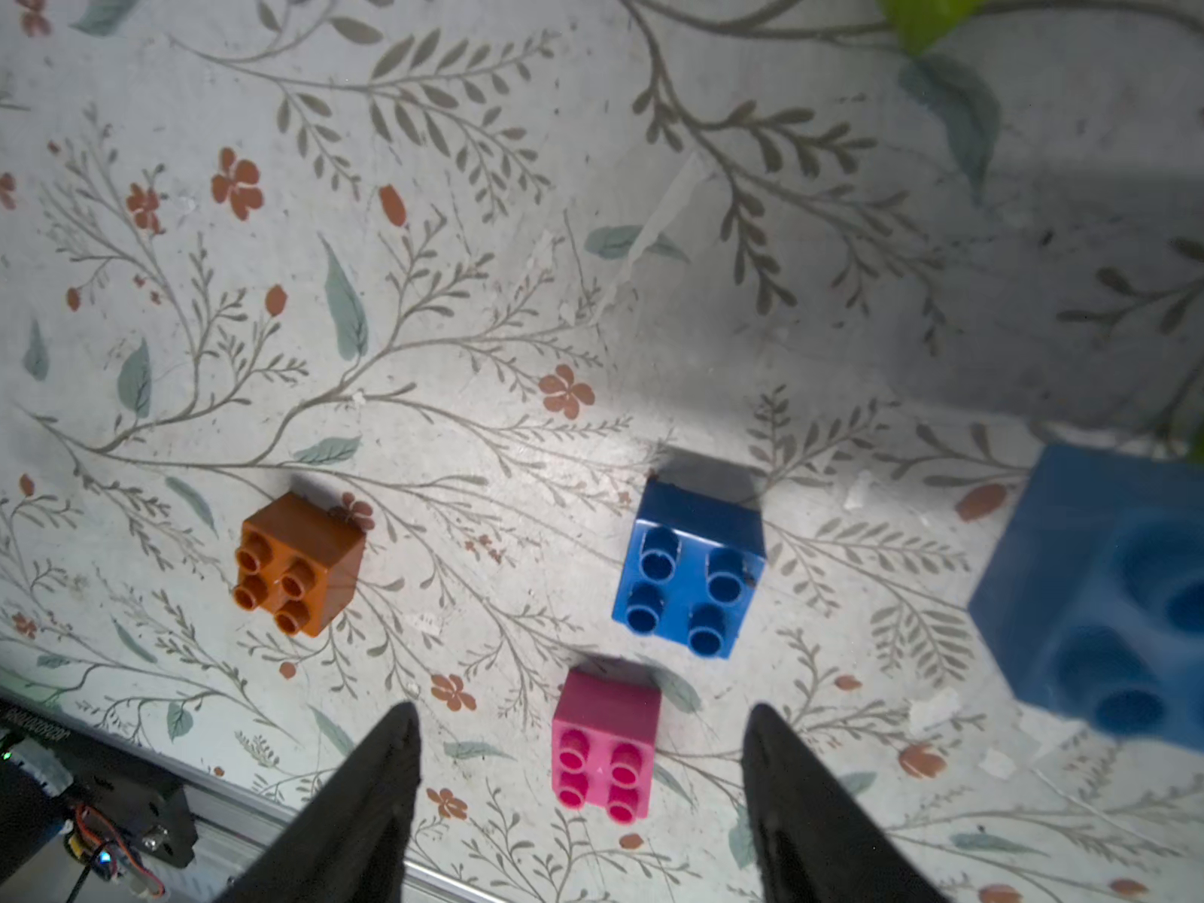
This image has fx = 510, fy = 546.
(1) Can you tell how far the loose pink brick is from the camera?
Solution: 151mm.
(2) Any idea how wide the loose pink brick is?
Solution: 31mm.
